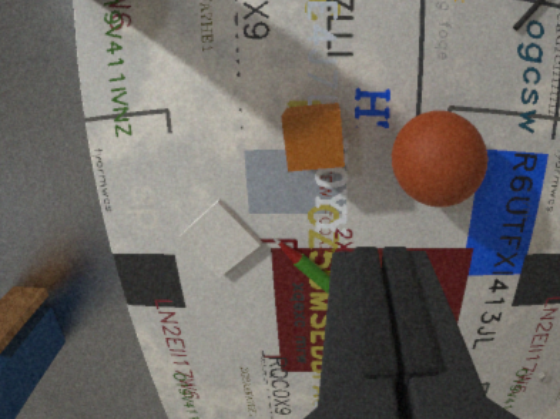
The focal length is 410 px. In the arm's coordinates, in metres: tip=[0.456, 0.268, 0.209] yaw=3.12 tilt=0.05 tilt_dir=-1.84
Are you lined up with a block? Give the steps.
Block: pixel (312, 137)
Where the gripper would land: (342, 120)
Offset right in the image ≈ -0.021 m
Offset up in the image ≈ -0.004 m
Image right, in the arm's axes = (cos(yaw), sin(yaw)) = (cos(3.12), sin(3.12)) = (-1.000, 0.022)
Image up, in the arm's axes = (-sin(yaw), cos(yaw)) = (-0.022, -1.000)
Move = offset right × image right + offset up × image up = -0.021 × (-1.000, 0.022) + (-0.004) × (-0.022, -1.000) = (0.021, 0.004) m
New position = tip + move = (0.456, 0.268) + (0.021, 0.004) = (0.477, 0.272) m
Length of the move = √(0.021² + 0.004²) = 0.021 m
Lined up (within 0.02 m)? 0.021 ≥ 0.02, so no
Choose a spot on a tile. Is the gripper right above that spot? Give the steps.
Tile: pixel (220, 238)
Where the gripper would land: (342, 120)
Offset right in the image ≈ -0.100 m
Offset up in the image ≈ -0.092 m
Image right, in the arm's axes = (cos(yaw), sin(yaw)) = (cos(3.12), sin(3.12)) = (-1.000, 0.022)
Image up, in the arm's axes = (-sin(yaw), cos(yaw)) = (-0.022, -1.000)
Move = offset right × image right + offset up × image up = -0.100 × (-1.000, 0.022) + (-0.092) × (-0.022, -1.000) = (0.102, 0.090) m
New position = tip + move = (0.456, 0.268) + (0.102, 0.090) = (0.558, 0.358) m
Length of the move = √(0.102² + 0.090²) = 0.136 m
Lined up (within 0.02 m)? 0.136 ≥ 0.02, so no
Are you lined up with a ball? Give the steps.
Ball: pixel (439, 158)
Where the gripper would land: (342, 120)
Offset right in the image ≈ 0.056 m
Offset up in the image ≈ -0.011 m
Image right, in the arm's axes = (cos(yaw), sin(yaw)) = (cos(3.12), sin(3.12)) = (-1.000, 0.022)
Image up, in the arm's axes = (-sin(yaw), cos(yaw)) = (-0.022, -1.000)
Move = offset right × image right + offset up × image up = 0.056 × (-1.000, 0.022) + (-0.011) × (-0.022, -1.000) = (-0.056, 0.012) m
New position = tip + move = (0.456, 0.268) + (-0.056, 0.012) = (0.400, 0.280) m
Length of the move = √((-0.056)² + 0.012²) = 0.057 m
Lined up (within 0.02 m)? 0.057 ≥ 0.02, so no
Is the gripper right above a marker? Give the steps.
Marker: pixel (305, 265)
Where the gripper would land: (342, 120)
Offset right in the image ≈ -0.031 m
Offset up in the image ≈ -0.116 m
Image right, in the arm's axes = (cos(yaw), sin(yaw)) = (cos(3.12), sin(3.12)) = (-1.000, 0.022)
Image up, in the arm's axes = (-sin(yaw), cos(yaw)) = (-0.022, -1.000)
Move = offset right × image right + offset up × image up = -0.031 × (-1.000, 0.022) + (-0.116) × (-0.022, -1.000) = (0.034, 0.115) m
New position = tip + move = (0.456, 0.268) + (0.034, 0.115) = (0.490, 0.383) m
Length of the move = √(0.034² + 0.115²) = 0.120 m
Lined up (within 0.02 m)? 0.120 ≥ 0.02, so no
